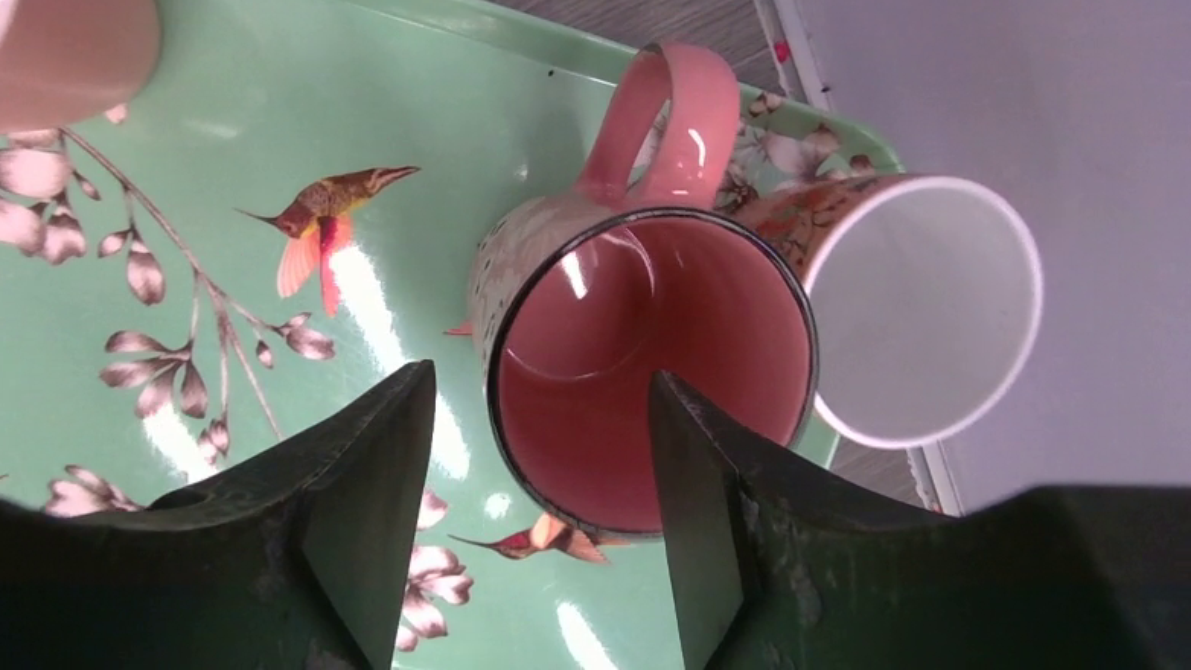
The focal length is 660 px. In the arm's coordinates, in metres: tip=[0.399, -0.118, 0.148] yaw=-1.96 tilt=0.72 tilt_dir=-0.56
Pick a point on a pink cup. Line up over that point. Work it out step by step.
Pink cup: pixel (628, 288)
Going straight down, the gripper lands at: (496, 295)
Offset right in the image ≈ 0.047 m
Offset up in the image ≈ 0.006 m
Image right, in the arm's axes = (cos(yaw), sin(yaw)) = (cos(-1.96), sin(-1.96)) = (-0.379, -0.925)
Image up, in the arm's axes = (-sin(yaw), cos(yaw)) = (0.925, -0.379)
Move = offset right × image right + offset up × image up = 0.047 × (-0.379, -0.925) + 0.006 × (0.925, -0.379) = (-0.012, -0.046) m
New position = tip + move = (0.399, -0.118) + (-0.012, -0.046) = (0.387, -0.164) m
Distance to move = √((-0.012)² + (-0.046)²) = 0.048 m
Lined up before moving (within 0.02 m)? 0.048 ≥ 0.02, so no
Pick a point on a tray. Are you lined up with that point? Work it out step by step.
Tray: pixel (341, 69)
Going straight down, the gripper lands at: (496, 295)
Offset right in the image ≈ -0.058 m
Offset up in the image ≈ 0.086 m
Image right, in the arm's axes = (cos(yaw), sin(yaw)) = (cos(-1.96), sin(-1.96)) = (-0.379, -0.925)
Image up, in the arm's axes = (-sin(yaw), cos(yaw)) = (0.925, -0.379)
Move = offset right × image right + offset up × image up = -0.058 × (-0.379, -0.925) + 0.086 × (0.925, -0.379) = (0.102, 0.021) m
New position = tip + move = (0.399, -0.118) + (0.102, 0.021) = (0.501, -0.097) m
Distance to move = √(0.102² + 0.021²) = 0.104 m
Lined up (within 0.02 m)? 0.104 ≥ 0.02, so no
